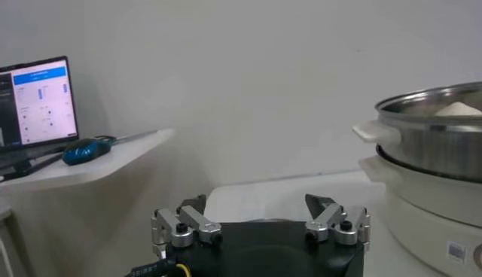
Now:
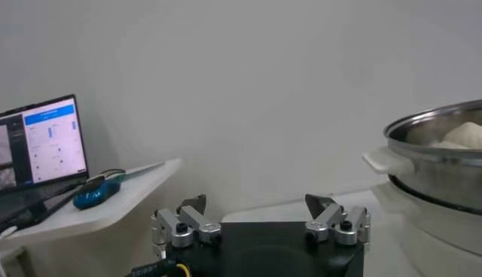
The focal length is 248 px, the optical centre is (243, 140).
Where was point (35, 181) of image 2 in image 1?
[23, 142]
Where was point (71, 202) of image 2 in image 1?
[59, 160]
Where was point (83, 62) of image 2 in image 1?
[77, 24]
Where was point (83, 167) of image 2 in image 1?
[73, 131]
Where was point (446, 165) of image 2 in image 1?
[432, 133]
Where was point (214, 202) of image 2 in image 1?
[204, 174]
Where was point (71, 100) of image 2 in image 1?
[63, 62]
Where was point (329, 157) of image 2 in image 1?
[320, 136]
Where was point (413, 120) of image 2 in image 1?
[404, 100]
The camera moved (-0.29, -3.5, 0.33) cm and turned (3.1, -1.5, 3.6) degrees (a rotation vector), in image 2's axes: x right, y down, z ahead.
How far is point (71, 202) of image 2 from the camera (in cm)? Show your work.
Same point in image 1: (59, 160)
Lens distortion: small
Corrected for the turn = (59, 160) rotated by (-3.1, 1.5, -3.6) degrees = (70, 184)
Parallax in y = 184 - 202 = -18 px
Pixels from centre = 184 - 140 = 44 px
Depth = (focal length * move down - pixels from centre * move ahead) / parallax = (248 * (-3.5) - 44 * 0.33) / (-18) = (-868 - 14.52) / (-18) = -882.52 / (-18) = 49.0 cm
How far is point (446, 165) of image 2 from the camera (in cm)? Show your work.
Same point in image 1: (432, 133)
Lens distortion: small
Corrected for the turn = (432, 133) rotated by (-3.1, 1.5, -3.6) degrees = (442, 134)
Parallax in y = 134 - 165 = -31 px
Pixels from centre = 134 - 140 = -6 px
Depth = (focal length * move down - pixels from centre * move ahead) / parallax = (248 * (-3.5) - (-6) * 0.33) / (-31) = (-868 - (-1.98)) / (-31) = -866.02 / (-31) = 27.9 cm
